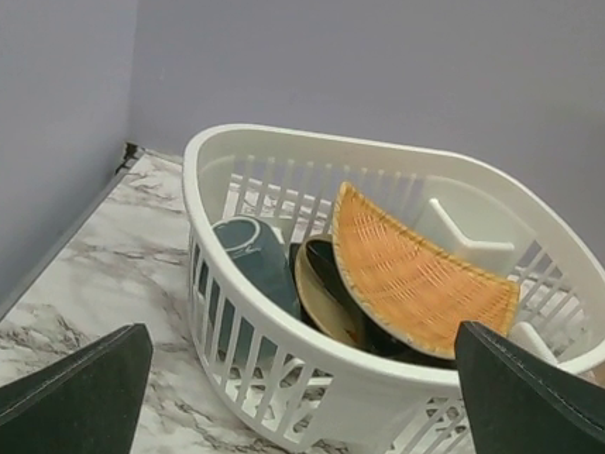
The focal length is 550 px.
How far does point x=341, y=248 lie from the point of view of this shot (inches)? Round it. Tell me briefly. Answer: The depth of point x=341, y=248 is 21in.
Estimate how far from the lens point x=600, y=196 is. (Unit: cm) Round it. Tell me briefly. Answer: In camera coordinates, point x=600, y=196 has a depth of 76cm.
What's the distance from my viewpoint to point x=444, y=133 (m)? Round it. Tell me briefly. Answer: Relative to the camera, point x=444, y=133 sits at a depth of 0.75m.
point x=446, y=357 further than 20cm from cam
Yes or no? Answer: Yes
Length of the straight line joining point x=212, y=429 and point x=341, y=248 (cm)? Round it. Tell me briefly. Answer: The distance from point x=212, y=429 to point x=341, y=248 is 21cm.
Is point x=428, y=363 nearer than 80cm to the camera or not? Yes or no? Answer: Yes
